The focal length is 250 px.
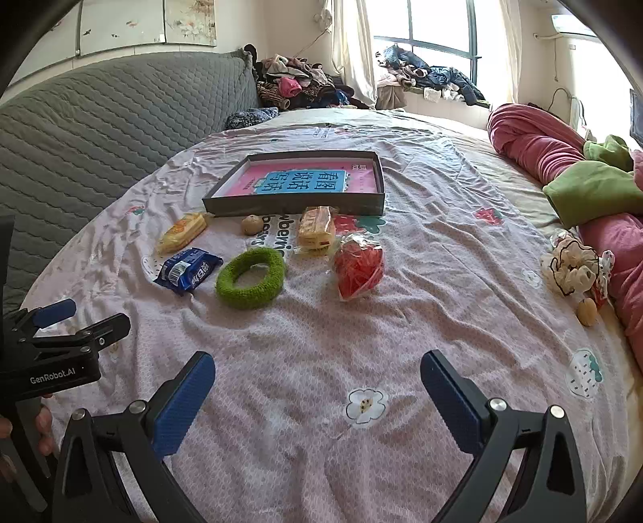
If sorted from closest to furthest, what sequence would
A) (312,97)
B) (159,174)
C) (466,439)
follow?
(466,439) → (159,174) → (312,97)

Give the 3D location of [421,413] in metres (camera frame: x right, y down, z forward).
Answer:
(0.073, 0.094, 0.148)

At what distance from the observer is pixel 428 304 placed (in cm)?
22.1

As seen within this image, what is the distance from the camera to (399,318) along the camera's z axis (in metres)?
0.213

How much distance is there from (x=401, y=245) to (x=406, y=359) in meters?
0.158

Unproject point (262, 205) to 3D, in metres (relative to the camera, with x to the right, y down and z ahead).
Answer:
(-0.087, -0.114, 0.356)

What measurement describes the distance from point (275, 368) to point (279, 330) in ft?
0.121

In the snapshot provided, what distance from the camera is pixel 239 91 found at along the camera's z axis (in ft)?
4.321

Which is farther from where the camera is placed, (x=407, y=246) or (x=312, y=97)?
(x=312, y=97)

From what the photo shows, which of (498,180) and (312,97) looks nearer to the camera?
(498,180)

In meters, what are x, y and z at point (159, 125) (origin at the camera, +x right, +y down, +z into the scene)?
(-0.699, -0.680, 0.746)

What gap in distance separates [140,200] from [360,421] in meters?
0.682

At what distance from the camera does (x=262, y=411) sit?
0.157 m

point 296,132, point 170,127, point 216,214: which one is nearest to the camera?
point 216,214

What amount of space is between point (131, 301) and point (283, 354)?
0.218 meters

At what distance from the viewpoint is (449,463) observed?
0.117 m

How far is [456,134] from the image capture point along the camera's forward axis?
2.742ft

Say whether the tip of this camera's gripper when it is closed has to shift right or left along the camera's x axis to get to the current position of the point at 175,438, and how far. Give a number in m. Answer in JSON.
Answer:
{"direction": "left", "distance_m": 0.052}

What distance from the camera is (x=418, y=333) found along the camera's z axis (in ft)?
0.658

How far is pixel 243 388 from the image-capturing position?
0.170 metres

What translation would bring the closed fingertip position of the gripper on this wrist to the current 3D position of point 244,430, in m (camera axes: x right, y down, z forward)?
(-0.055, 0.069, 0.017)

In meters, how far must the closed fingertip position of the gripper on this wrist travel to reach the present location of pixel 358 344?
0.075

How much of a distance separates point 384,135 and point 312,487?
86.0cm

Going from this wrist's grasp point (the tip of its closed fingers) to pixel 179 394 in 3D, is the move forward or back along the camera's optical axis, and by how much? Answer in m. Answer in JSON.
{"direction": "back", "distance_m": 0.056}

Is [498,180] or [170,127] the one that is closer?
[498,180]

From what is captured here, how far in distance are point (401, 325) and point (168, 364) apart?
0.706ft

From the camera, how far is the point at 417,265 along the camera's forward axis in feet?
0.869
